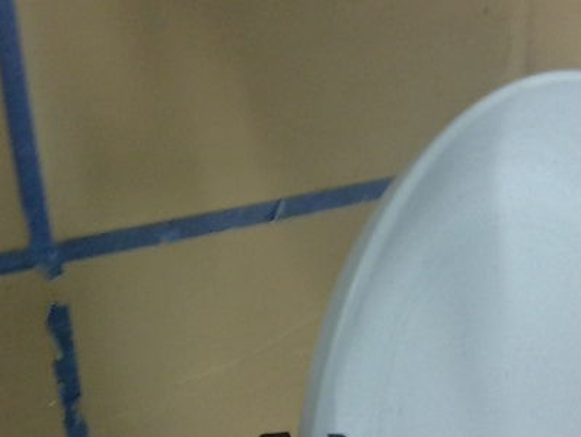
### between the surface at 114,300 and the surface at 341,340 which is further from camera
The surface at 114,300.

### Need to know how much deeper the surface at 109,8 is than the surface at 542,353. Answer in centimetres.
5.5 cm.

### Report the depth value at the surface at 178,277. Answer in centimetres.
29.9 cm.

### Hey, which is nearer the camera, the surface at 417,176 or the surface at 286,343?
The surface at 417,176.

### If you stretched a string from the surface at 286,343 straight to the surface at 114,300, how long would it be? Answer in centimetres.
8.7 cm.

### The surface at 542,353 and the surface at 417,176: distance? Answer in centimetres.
7.0 cm.

